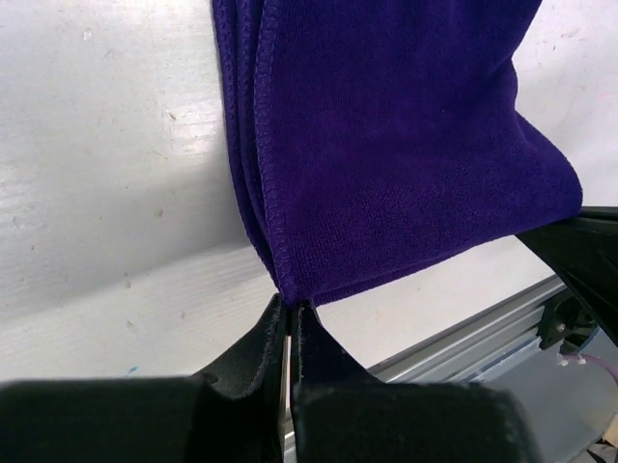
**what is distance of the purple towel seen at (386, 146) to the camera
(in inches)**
6.8 in

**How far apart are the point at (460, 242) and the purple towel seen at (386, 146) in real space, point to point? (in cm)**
5.4 cm

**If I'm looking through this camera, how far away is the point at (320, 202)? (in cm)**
15.1 cm

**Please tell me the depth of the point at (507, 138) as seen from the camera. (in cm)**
17.6 cm

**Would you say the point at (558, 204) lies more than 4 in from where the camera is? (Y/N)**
Y

